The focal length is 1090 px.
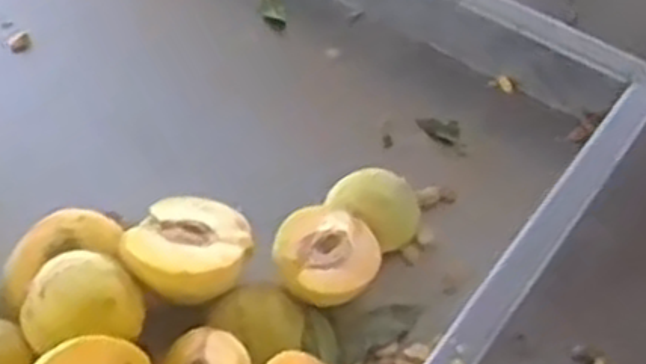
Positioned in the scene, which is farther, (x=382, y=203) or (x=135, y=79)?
(x=135, y=79)

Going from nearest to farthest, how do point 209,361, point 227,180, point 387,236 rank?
point 209,361 < point 387,236 < point 227,180

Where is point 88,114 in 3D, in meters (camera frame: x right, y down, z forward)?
(-0.161, -0.047, 0.754)

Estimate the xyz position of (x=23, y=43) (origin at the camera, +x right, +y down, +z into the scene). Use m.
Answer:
(-0.205, -0.096, 0.753)

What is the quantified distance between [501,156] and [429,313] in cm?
13.3

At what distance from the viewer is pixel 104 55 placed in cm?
78.0

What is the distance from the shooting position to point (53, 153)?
74.0 centimetres

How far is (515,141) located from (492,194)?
0.166 ft

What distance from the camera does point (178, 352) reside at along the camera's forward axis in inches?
22.97

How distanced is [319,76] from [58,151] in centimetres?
18.3

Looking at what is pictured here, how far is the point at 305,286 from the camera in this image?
0.603 m

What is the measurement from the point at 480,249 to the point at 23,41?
34.4 cm

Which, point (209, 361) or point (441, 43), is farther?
point (441, 43)

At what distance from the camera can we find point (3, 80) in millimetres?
771

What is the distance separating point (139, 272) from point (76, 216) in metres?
0.060

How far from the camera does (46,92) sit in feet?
2.511

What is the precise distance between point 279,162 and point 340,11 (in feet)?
0.425

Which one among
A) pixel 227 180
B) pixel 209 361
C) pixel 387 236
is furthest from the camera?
pixel 227 180

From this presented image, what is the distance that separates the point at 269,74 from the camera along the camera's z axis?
75.4 centimetres

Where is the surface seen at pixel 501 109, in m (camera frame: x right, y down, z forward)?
(0.119, -0.048, 0.720)

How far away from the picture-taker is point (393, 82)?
0.741m

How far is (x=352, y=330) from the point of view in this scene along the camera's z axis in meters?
0.613
